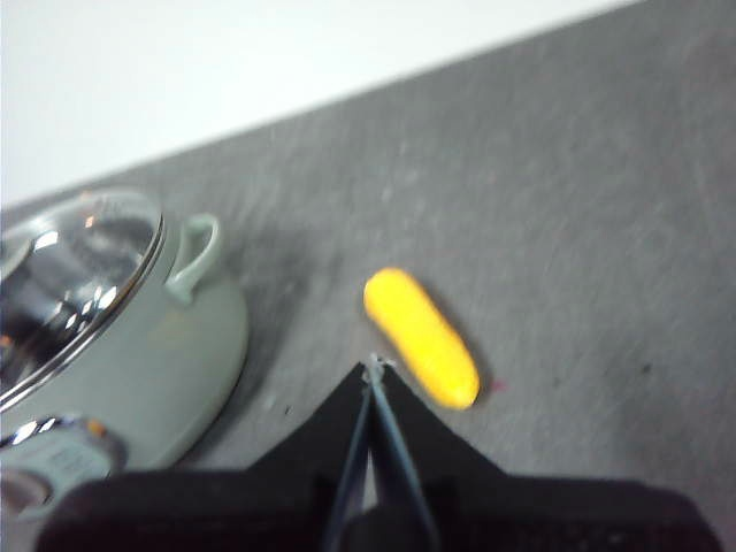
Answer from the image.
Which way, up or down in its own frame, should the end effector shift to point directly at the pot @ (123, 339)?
To aim directly at the pot @ (123, 339), the end effector must shift, in its own frame, down.
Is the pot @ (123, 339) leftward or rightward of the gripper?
From the hand's current position, the pot @ (123, 339) is to the left.
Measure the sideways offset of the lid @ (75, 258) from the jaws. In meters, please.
The horizontal offset in the image from the tool tip to the lid @ (75, 258) is 0.256 m left.
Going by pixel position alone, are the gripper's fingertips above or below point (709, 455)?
The gripper's fingertips appear above point (709, 455) in the photo.
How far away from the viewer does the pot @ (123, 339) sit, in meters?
The pot @ (123, 339) has a depth from the camera of 0.328 m.
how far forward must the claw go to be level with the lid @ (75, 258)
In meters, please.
Looking down the gripper's axis, the fingertips are behind the lid @ (75, 258) by 0.314 m.
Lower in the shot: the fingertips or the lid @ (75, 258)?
The fingertips are lower in the shot.
